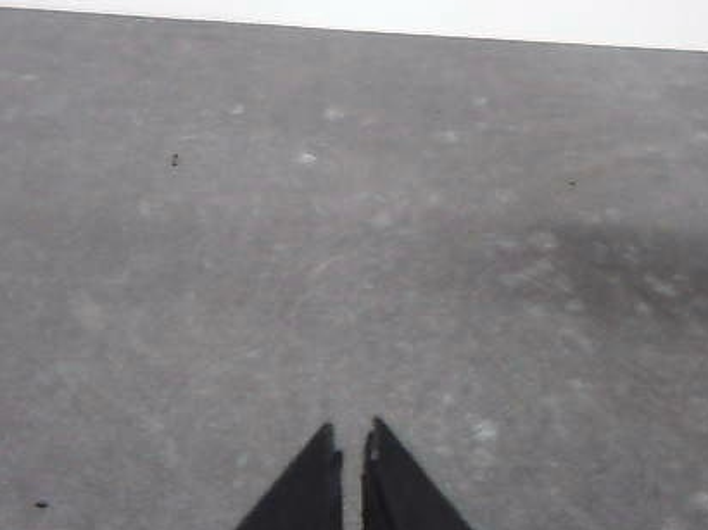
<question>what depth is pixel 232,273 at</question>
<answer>~37.0 centimeters</answer>
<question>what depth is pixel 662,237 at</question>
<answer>~42.8 centimeters</answer>
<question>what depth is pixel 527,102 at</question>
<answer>~58.9 centimeters</answer>
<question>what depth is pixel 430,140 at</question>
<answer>~51.9 centimeters</answer>
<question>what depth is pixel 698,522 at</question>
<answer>~26.5 centimeters</answer>
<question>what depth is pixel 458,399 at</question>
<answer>~30.7 centimeters</answer>
